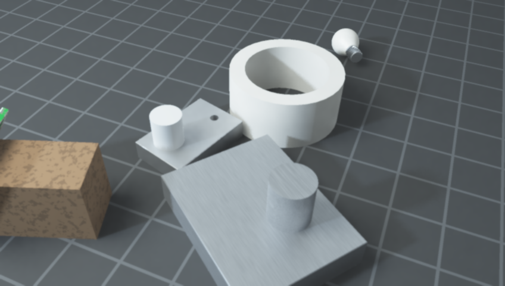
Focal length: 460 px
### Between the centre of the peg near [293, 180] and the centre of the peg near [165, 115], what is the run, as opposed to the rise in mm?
124 millimetres

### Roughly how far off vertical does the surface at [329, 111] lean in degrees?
0°

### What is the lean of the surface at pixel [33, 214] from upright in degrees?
0°

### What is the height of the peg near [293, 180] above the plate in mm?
35 millimetres

